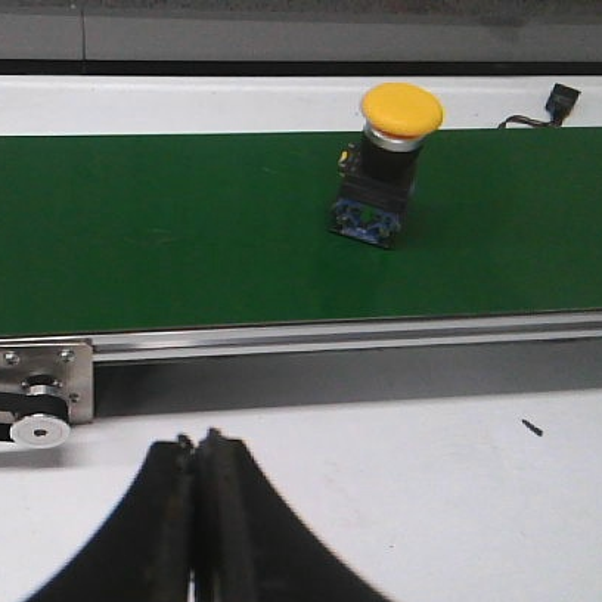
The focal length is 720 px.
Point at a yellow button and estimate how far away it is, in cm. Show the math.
Position in the image: (399, 109)
Endpoints: (362, 109), (441, 109)
Size in the image = 441 - 362 = 79 px
Actual size ≈ 3.7 cm
Distance = focal length * actual size / size in the image = 720 * 3.7 / 79 = 33.7 cm
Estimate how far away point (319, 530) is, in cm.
35.3
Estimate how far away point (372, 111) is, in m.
0.34
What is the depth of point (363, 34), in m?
0.60
